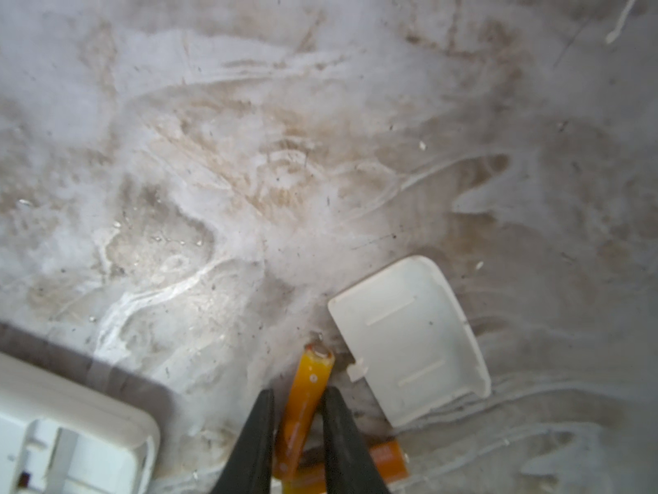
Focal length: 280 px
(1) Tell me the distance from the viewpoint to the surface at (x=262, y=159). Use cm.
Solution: 8.3 centimeters
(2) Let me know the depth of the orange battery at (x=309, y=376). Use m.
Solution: 0.086 meters
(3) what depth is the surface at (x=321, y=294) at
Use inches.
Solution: 3.6 inches
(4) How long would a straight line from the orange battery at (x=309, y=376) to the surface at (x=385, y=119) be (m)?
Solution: 0.077 meters
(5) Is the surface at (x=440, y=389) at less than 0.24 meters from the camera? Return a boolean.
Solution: true
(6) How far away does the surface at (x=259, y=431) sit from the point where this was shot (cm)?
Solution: 7.2 centimeters
